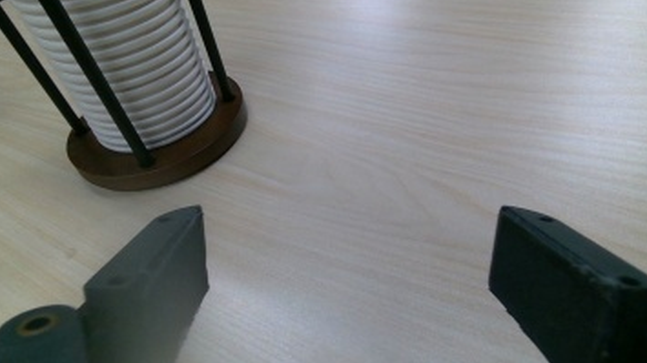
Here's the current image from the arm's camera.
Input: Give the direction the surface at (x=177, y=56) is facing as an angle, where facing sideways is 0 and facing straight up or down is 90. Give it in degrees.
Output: 1
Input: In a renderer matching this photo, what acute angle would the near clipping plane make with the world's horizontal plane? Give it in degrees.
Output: 45
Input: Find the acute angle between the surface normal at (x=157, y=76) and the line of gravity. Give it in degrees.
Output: 87
